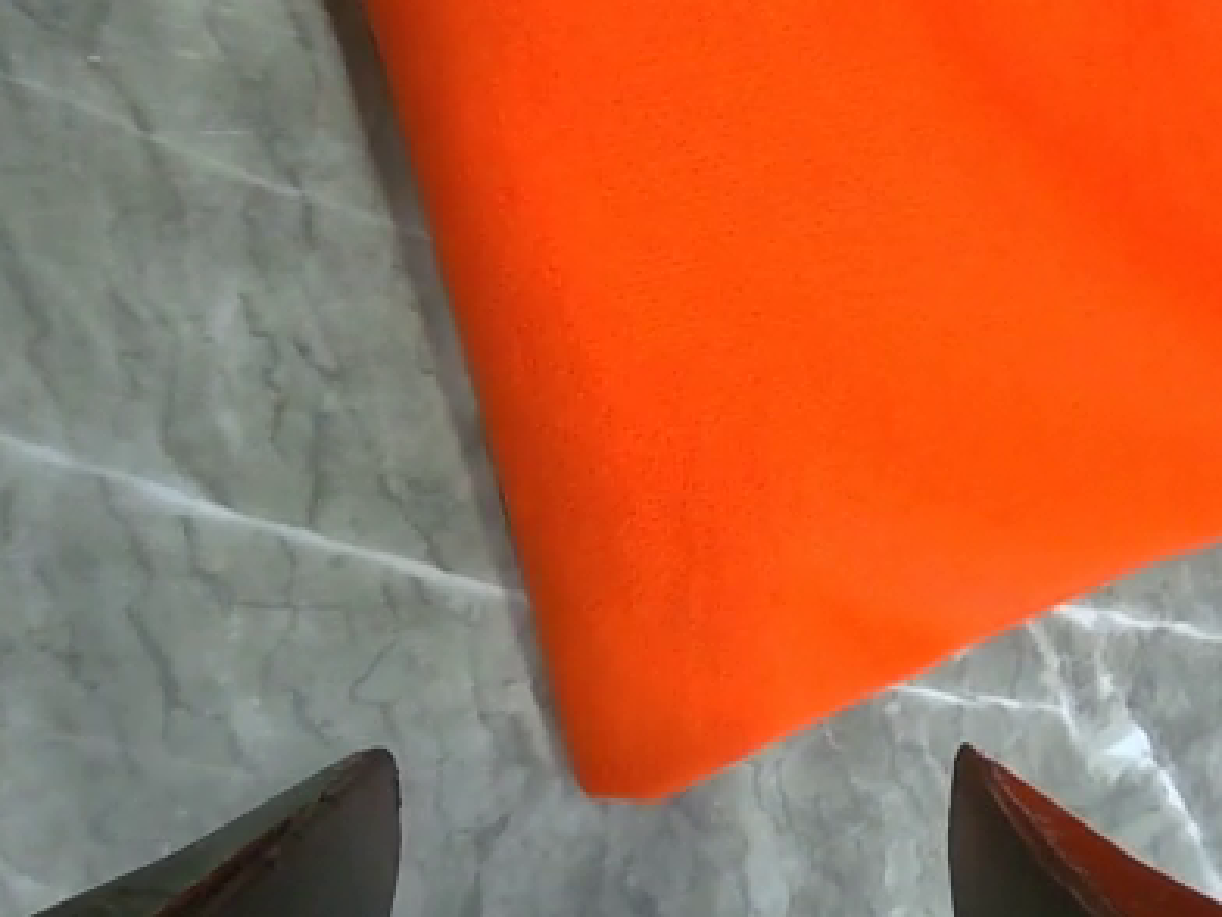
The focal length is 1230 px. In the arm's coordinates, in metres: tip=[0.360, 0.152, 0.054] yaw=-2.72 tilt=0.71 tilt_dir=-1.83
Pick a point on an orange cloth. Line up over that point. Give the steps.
Orange cloth: pixel (939, 260)
Spot straight below the gripper: (562, 685)
Offset right in the image ≈ 0.058 m
Offset up in the image ≈ 0.057 m
Image right, in the arm's axes = (cos(yaw), sin(yaw)) = (cos(-2.72), sin(-2.72)) = (-0.912, -0.409)
Image up, in the arm's axes = (-sin(yaw), cos(yaw)) = (0.409, -0.912)
Move = offset right × image right + offset up × image up = 0.058 × (-0.912, -0.409) + 0.057 × (0.409, -0.912) = (-0.030, -0.076) m
Goal = tip + move = (0.360, 0.152) + (-0.030, -0.076) = (0.330, 0.076) m
Distance to move = √((-0.030)² + (-0.076)²) = 0.082 m
Lined up to begin with (within 0.02 m)? 0.082 ≥ 0.02, so no
